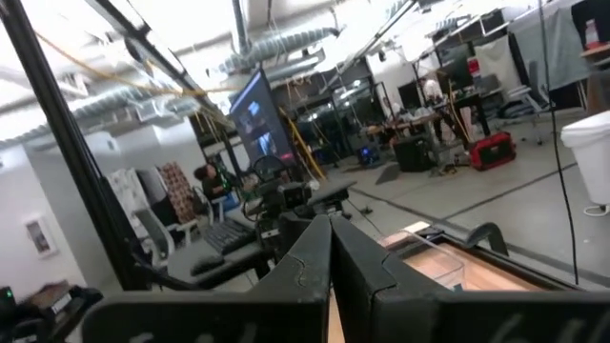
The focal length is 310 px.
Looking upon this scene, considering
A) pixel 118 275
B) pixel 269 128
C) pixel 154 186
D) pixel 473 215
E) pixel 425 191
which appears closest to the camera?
pixel 118 275

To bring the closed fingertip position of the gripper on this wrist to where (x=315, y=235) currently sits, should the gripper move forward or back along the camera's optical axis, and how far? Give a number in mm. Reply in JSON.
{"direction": "back", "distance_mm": 22}

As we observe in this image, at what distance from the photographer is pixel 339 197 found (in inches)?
47.92

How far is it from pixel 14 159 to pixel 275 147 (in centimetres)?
475.2

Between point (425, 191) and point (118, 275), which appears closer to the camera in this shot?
point (118, 275)

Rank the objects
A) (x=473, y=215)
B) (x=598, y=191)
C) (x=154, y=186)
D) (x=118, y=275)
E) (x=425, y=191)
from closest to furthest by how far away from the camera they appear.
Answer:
(x=118, y=275), (x=598, y=191), (x=473, y=215), (x=425, y=191), (x=154, y=186)

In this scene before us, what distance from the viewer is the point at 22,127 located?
3881mm

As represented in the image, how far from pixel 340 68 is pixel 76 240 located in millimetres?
4992

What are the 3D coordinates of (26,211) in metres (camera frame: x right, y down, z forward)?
(-3.756, 0.510, 4.146)

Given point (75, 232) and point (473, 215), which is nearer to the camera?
point (473, 215)

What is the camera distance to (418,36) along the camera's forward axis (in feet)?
17.554

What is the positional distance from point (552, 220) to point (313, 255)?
2886 mm

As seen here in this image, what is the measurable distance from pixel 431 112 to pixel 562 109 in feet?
6.922

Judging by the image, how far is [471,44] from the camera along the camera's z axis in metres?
5.132

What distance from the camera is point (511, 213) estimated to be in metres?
2.588

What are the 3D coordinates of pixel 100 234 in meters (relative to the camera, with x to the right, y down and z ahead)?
(-0.436, 0.132, 0.658)

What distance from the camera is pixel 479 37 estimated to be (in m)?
5.100

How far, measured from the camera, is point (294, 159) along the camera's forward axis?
3.683 ft

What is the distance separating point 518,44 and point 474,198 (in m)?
3.050

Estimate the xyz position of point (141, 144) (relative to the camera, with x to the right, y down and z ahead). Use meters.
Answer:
(-2.559, -0.459, 4.862)

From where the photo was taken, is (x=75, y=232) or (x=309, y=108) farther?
(x=309, y=108)

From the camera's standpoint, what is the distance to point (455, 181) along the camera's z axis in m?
3.876

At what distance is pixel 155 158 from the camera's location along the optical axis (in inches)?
192.82

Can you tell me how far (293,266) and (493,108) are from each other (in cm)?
564.7

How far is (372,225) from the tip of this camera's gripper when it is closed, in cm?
341.1

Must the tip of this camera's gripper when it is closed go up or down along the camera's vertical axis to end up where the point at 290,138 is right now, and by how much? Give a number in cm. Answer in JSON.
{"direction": "up", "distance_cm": 14.4}

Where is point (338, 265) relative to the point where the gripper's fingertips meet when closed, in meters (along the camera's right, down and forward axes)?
(0.000, 0.008, -0.021)
